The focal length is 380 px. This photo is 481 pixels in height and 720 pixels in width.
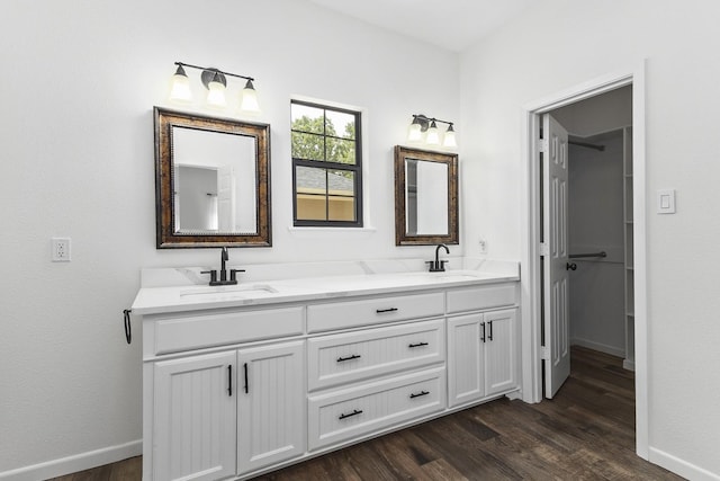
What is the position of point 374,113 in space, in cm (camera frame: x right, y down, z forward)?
(10, -93, 274)

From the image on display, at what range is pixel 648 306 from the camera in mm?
1926

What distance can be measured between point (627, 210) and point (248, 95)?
10.4 feet

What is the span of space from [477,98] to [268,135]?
171cm

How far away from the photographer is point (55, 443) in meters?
1.84

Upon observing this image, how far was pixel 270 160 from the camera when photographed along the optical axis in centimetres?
233

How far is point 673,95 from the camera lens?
1824 mm

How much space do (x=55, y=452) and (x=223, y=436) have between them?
92 centimetres

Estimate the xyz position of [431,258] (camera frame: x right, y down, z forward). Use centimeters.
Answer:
(57, 14, 299)

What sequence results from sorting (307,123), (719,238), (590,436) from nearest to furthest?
(719,238) < (590,436) < (307,123)

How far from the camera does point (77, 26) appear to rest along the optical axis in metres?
1.89

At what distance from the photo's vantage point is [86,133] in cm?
190

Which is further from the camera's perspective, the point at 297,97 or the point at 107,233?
the point at 297,97

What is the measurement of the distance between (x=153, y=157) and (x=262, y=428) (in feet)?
4.95

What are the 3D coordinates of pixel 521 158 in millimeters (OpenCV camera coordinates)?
(1111, -565, 2594)

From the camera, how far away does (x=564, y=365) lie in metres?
2.89

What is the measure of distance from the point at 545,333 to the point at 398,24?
2.45 meters

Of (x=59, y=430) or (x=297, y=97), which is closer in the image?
(x=59, y=430)

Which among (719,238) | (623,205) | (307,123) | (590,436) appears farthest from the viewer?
(623,205)

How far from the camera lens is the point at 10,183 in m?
1.76

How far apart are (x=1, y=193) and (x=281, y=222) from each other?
134 centimetres

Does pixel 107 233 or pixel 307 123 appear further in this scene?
pixel 307 123

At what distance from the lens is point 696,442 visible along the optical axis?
176 cm
